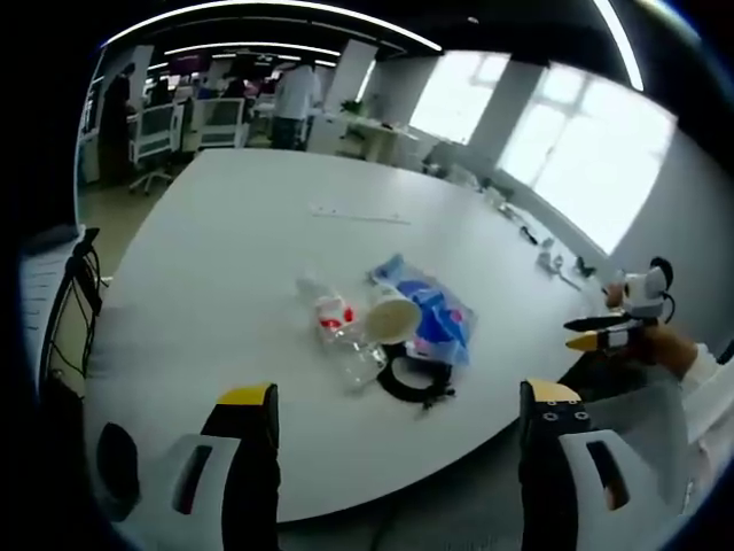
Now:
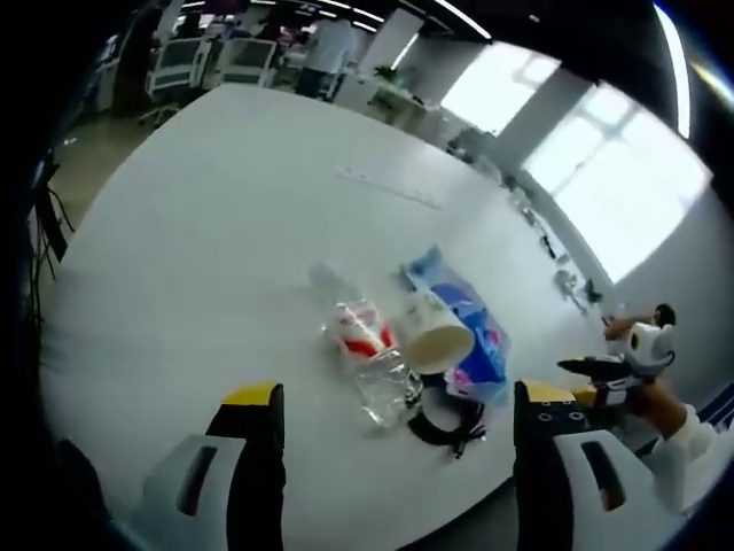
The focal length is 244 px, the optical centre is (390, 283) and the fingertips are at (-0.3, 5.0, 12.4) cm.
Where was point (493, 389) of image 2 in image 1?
[450, 348]
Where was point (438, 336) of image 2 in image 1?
[385, 310]
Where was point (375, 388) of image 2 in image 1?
[350, 360]
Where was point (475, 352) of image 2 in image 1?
[432, 324]
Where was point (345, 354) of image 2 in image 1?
[324, 335]
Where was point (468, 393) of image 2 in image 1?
[428, 354]
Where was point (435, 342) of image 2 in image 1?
[384, 315]
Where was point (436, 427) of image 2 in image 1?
[407, 386]
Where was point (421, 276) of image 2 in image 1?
[386, 278]
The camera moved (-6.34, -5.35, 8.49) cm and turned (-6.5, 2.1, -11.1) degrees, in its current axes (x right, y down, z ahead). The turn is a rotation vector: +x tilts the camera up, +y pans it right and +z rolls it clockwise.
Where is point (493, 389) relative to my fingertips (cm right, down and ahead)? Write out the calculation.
Same point in image 1: (450, 348)
Lens distortion: too large to triangulate
Depth by eye ≈ 23.4 cm
Right of the camera ≈ 11.4 cm
Down from the camera ≈ 11.6 cm
From the fingertips = (right, down, depth) - fingertips = (11.4, 11.6, 23.4) - (-0.3, 5.0, 12.4) = (11.7, 6.6, 11.0) cm
Between the fingers? no
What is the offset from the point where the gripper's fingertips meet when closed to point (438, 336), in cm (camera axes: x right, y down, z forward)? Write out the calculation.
Same point in image 1: (385, 310)
Lens distortion: small
Without the rotation = (385, 310) rotated by (6.5, -2.1, 11.1) degrees = (374, 280)
Shift in x = 374 - 438 = -64 px
Pixels from centre = 374 - 390 = -16 px
Depth = (focal length * move right - pixels from centre * move ahead) / shift = (244 * (-6.34) - (-16) * 8.49) / (-64) = (-1546.96 - (-135.84)) / (-64) = -1411.12 / (-64) = 22.0 cm
Right of the camera ≈ 4.5 cm
Down from the camera ≈ 4.9 cm
From the fingertips = (right, down, depth) - fingertips = (4.5, 4.9, 22.0) - (-0.3, 5.0, 12.4) = (4.8, -0.1, 9.6) cm
Between the fingers? no
